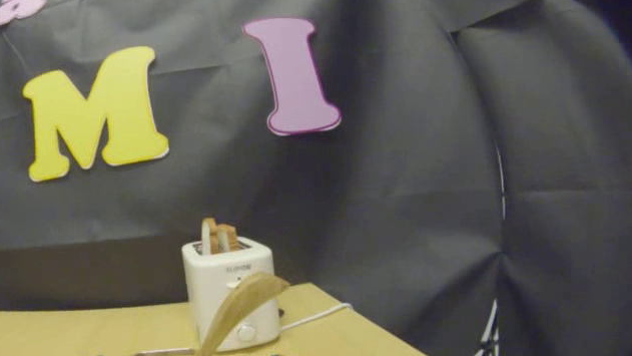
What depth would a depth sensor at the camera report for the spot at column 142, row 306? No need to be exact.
The depth is 60 centimeters.
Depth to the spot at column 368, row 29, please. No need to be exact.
Approximately 77 centimeters.
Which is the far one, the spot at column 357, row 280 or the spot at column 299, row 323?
The spot at column 357, row 280 lies farther out.
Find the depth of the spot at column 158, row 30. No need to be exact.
Around 67 centimeters.
